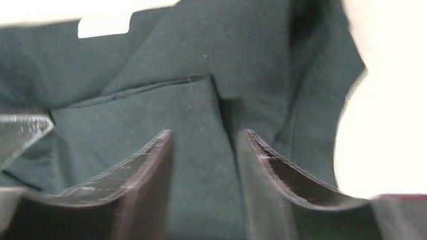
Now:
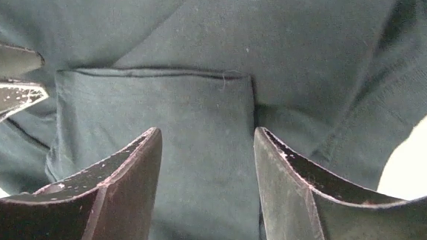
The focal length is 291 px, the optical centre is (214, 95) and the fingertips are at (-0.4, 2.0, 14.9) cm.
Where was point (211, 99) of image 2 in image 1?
[184, 103]
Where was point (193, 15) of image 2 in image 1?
[160, 37]
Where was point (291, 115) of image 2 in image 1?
[250, 104]
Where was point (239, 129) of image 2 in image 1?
[211, 125]
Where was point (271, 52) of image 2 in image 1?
[222, 53]
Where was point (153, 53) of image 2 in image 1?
[132, 76]
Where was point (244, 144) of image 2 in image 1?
[218, 138]
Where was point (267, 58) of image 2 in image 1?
[220, 58]
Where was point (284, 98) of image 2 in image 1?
[239, 88]
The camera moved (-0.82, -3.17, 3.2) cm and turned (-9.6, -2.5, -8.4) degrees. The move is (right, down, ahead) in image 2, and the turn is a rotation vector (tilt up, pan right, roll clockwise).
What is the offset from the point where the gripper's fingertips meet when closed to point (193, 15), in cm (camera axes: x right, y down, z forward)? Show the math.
In image 1: (160, 37)
Lens distortion: small
With the camera's turn undone = (160, 37) rotated by (9.6, 2.5, 8.4) degrees = (184, -22)
Parallax in y = -22 − 15 = -37 px
Pixels from centre = -22 − 95 = -117 px
Depth = (focal length × move down − pixels from centre × move ahead) / parallax = (291 × (-3.17) − (-117) × 3.2) / (-37) = (-922.47 − (-374.4)) / (-37) = -548.07 / (-37) = 14.8 cm
Right of the camera = (x − centre x) × depth / focal length = (193 − 214) × 14.8 / 291 = -1.1 cm
Down from the camera = (y − centre y) × depth / focal length = (15 − 95) × 14.8 / 291 = -4.1 cm
From the fingertips = (right, down, depth) − fingertips = (-1.1, -4.1, 14.8) − (-0.4, 2.0, 14.9) = (-0.7, -6.1, -0.1) cm
Would the fingertips close on that exact spot? no
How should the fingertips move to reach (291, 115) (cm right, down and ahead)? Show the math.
In image 1: (250, 104)
Lens distortion: small
With the camera's turn undone = (250, 104) rotated by (9.6, 2.5, 8.4) degrees = (265, 61)
Parallax in y = 61 − 115 = -54 px
Pixels from centre = 61 − 95 = -34 px
Depth = (focal length × move down − pixels from centre × move ahead) / parallax = (291 × (-3.17) − (-34) × 3.2) / (-54) = (-922.47 − (-108.8)) / (-54) = -813.67 / (-54) = 15.1 cm
Right of the camera = (x − centre x) × depth / focal length = (291 − 214) × 15.1 / 291 = 4.0 cm
Down from the camera = (y − centre y) × depth / focal length = (115 − 95) × 15.1 / 291 = 1.0 cm
From the fingertips = (right, down, depth) − fingertips = (4.0, 1.0, 15.1) − (-0.4, 2.0, 14.9) = (4.4, -1.0, 0.2) cm
Would the fingertips close on that exact spot? maybe
